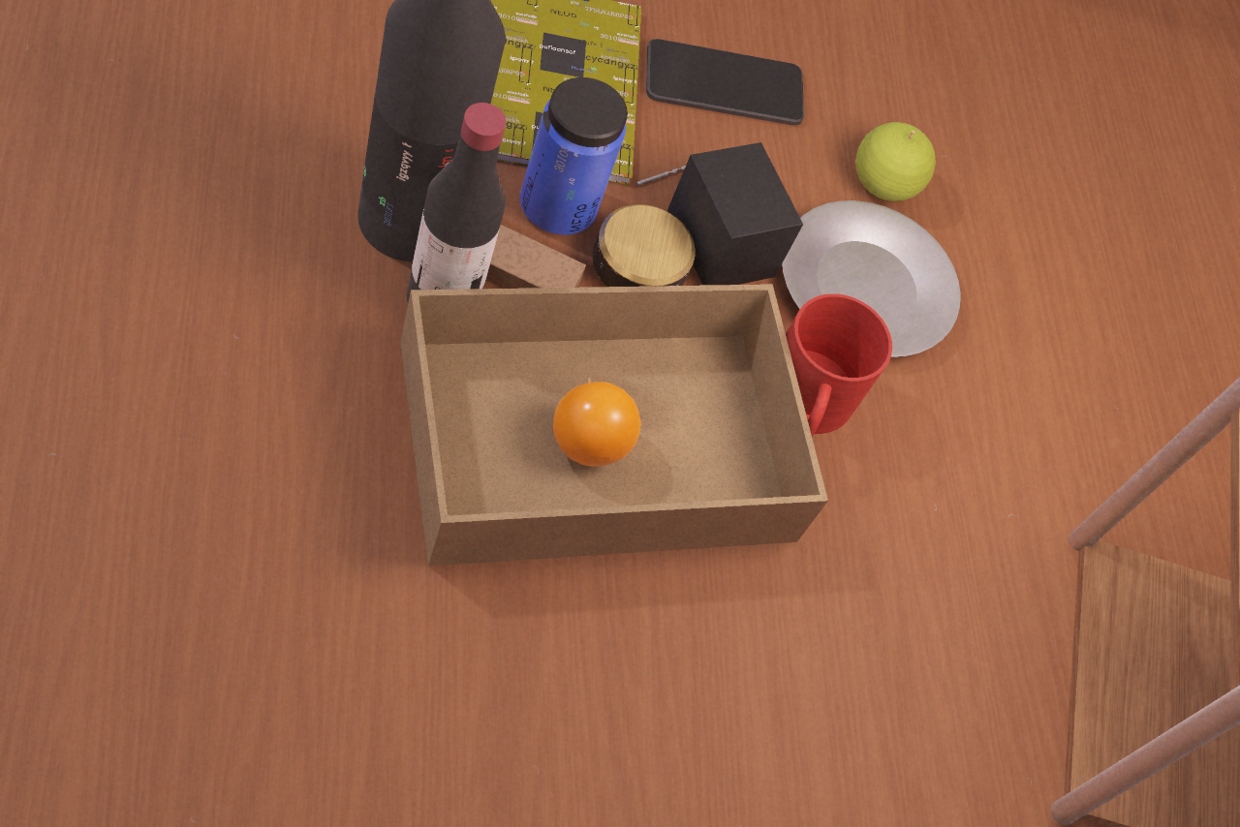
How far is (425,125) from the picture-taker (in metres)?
1.18

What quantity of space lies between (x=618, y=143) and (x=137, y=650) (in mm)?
544

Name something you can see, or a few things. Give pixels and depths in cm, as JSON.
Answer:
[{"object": "bottle", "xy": [462, 209], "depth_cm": 117.8}, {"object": "box", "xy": [735, 215], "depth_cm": 133.2}]

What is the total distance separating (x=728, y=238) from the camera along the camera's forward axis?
1.32 meters

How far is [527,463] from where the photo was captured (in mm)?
1258

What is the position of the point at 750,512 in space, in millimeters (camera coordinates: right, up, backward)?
(100, -76, -1214)

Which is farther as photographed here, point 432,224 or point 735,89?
point 735,89

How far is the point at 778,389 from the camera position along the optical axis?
1294mm

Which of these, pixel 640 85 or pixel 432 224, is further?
pixel 640 85

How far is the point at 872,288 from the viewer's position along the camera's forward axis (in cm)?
142.6

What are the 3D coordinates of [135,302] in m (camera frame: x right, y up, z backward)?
(-0.383, 0.088, -1.253)

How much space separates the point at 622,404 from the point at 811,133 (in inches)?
16.68

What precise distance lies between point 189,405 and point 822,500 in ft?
1.61

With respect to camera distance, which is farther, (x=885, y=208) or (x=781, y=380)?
(x=885, y=208)

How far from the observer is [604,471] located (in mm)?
1270

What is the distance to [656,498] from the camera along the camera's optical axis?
1269 mm

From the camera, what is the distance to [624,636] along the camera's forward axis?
1.21 metres

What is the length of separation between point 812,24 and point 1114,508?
59.3 centimetres
